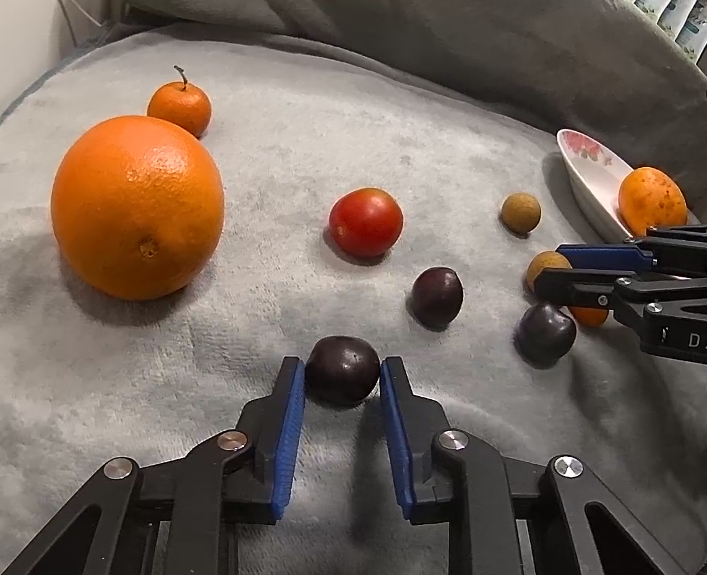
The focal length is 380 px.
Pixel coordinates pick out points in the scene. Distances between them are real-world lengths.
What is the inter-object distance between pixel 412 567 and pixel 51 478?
0.114 meters

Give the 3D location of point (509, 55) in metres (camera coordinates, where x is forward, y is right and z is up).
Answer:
(0.287, 0.149, 0.215)

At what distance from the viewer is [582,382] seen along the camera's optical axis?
0.158m

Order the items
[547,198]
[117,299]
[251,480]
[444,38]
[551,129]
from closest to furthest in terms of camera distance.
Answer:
[251,480], [117,299], [547,198], [444,38], [551,129]

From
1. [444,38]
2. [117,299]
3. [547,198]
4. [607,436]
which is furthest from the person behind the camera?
[444,38]

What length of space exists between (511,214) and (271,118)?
0.159m

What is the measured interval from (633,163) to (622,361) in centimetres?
36.3

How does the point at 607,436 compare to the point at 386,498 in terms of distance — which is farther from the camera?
the point at 607,436

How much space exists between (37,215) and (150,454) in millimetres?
121

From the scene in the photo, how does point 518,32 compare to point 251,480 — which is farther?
point 518,32

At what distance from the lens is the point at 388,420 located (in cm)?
9.8

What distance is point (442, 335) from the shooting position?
0.154 m

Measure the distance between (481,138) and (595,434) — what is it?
23.9cm

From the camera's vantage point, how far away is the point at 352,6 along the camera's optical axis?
0.264m

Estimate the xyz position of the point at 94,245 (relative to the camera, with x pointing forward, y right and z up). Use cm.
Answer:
(9.0, -7.4, 1.1)

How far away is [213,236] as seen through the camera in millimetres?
118

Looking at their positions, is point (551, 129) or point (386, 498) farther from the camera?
point (551, 129)

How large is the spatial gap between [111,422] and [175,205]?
7.0 centimetres

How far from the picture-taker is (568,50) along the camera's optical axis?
27.2 centimetres

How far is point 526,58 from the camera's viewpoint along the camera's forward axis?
0.287 m

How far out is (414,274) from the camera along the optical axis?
6.82 inches

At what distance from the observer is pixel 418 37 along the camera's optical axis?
0.285 metres

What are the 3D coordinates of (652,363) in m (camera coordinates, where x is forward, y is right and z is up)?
(0.182, 0.189, -0.050)
